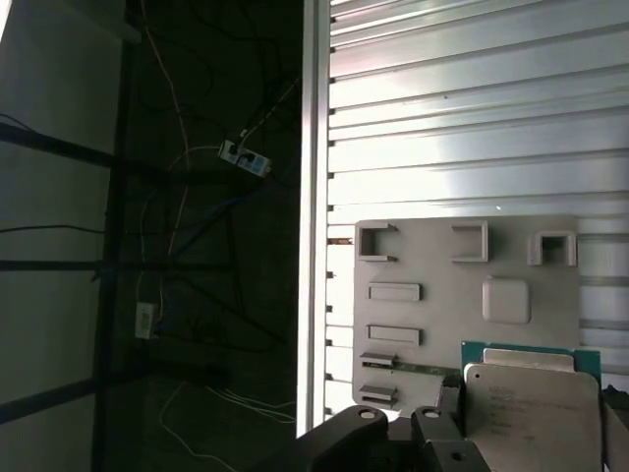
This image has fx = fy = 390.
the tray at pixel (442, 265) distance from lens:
0.39 m
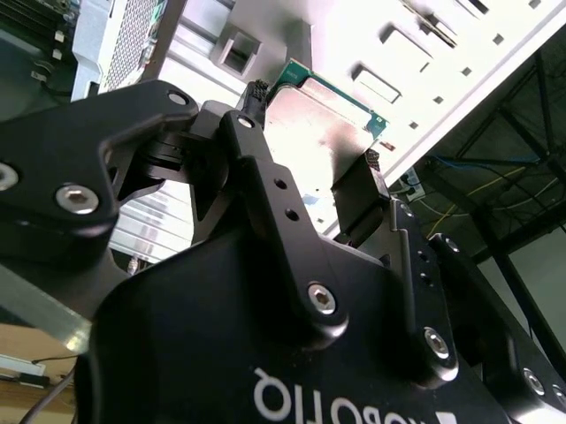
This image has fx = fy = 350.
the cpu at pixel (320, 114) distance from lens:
0.15 m
